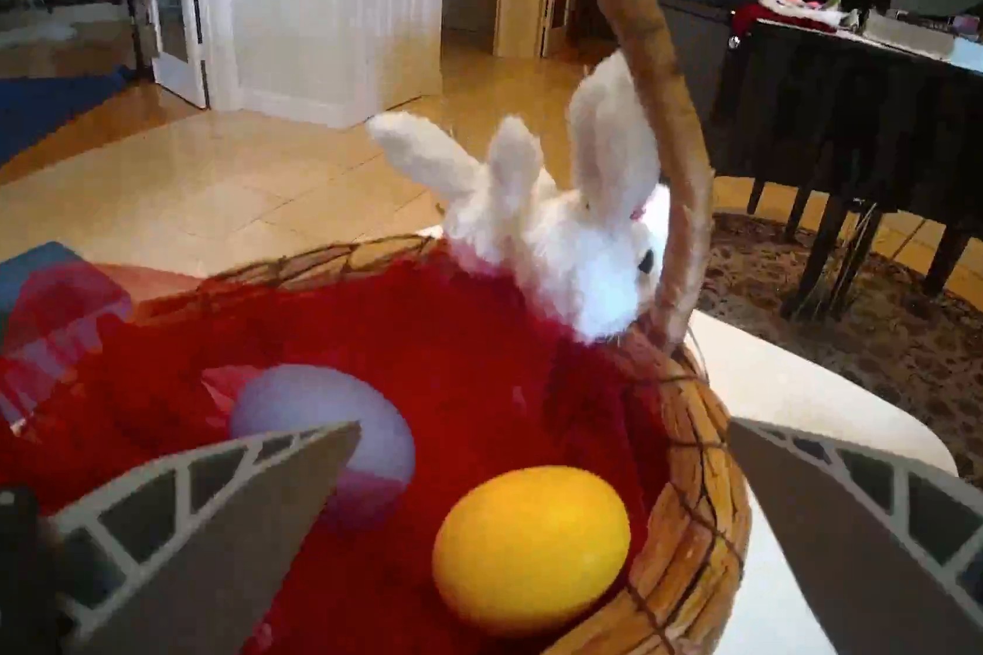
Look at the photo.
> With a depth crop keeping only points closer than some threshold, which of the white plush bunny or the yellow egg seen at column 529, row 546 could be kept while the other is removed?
the yellow egg
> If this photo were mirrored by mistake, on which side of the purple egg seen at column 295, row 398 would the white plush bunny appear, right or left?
left
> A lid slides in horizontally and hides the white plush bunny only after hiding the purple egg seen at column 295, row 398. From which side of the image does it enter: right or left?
left
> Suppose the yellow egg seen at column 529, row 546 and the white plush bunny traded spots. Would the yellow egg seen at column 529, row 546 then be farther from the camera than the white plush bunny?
yes
